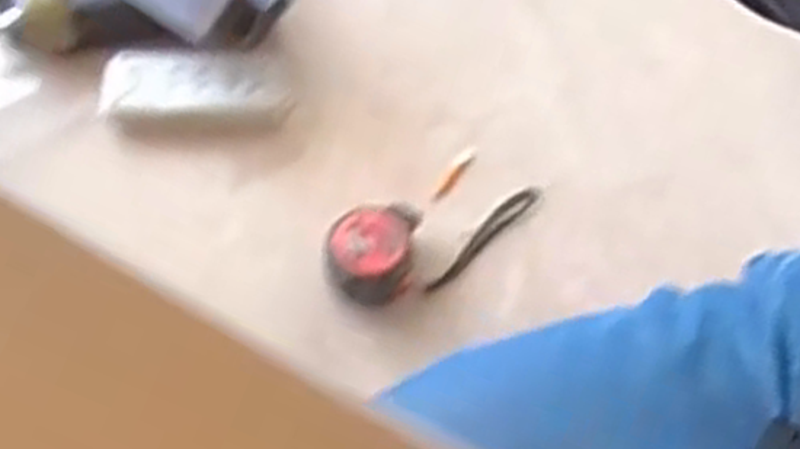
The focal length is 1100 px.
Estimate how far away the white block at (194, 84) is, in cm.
84.7
